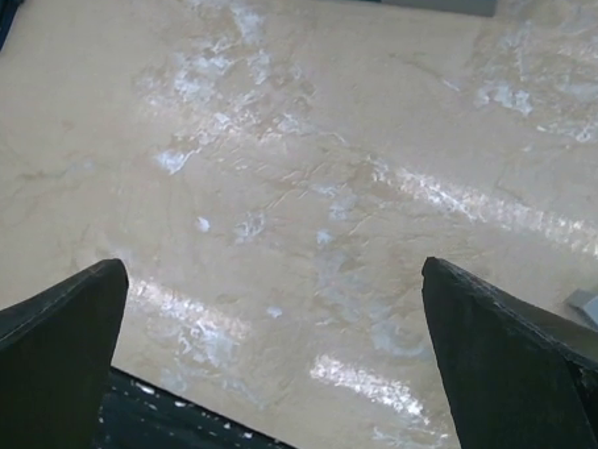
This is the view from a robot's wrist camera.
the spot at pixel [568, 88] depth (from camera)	27.7 cm
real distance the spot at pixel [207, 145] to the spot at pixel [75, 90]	11.0 cm
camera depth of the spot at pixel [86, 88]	34.9 cm
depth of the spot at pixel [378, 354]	29.6 cm
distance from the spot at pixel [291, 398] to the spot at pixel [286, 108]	17.3 cm
